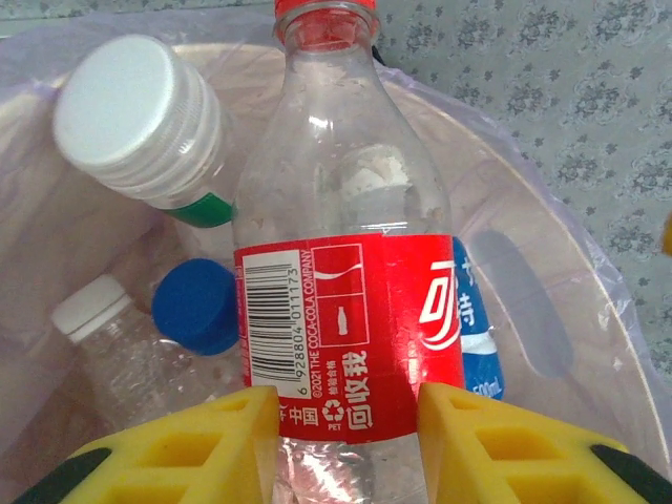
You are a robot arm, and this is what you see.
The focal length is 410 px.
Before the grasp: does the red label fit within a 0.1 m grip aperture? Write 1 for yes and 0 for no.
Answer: 1
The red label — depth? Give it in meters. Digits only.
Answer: 0.092
